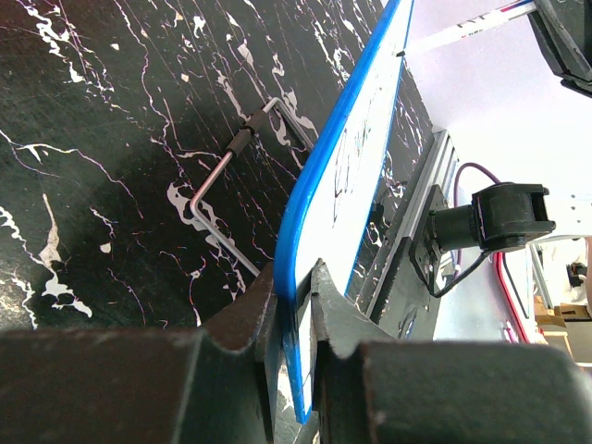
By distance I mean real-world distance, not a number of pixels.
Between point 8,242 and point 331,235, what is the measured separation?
0.476 feet

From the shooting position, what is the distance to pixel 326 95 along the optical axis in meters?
0.41

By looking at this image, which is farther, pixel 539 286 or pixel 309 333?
pixel 539 286

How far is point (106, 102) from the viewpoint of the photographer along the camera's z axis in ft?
0.68

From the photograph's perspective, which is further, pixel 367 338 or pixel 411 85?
pixel 411 85

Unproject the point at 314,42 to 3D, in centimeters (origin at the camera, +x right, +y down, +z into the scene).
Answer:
(1.9, -20.9, 40.9)

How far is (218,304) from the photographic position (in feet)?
0.79

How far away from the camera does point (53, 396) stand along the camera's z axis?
0.03 meters

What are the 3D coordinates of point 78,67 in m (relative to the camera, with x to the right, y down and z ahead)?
(-0.123, -0.088, 0.200)

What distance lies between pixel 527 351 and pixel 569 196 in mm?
550

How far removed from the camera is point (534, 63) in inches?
24.52

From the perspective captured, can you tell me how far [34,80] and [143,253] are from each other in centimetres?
10.5

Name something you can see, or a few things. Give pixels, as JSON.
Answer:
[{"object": "bent metal wire stand", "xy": [240, 140]}]

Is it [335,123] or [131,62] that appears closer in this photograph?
[335,123]

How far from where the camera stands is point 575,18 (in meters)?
0.24

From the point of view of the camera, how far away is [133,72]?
22.6 cm

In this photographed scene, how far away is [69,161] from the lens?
18.7cm

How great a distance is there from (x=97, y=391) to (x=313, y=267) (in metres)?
0.10
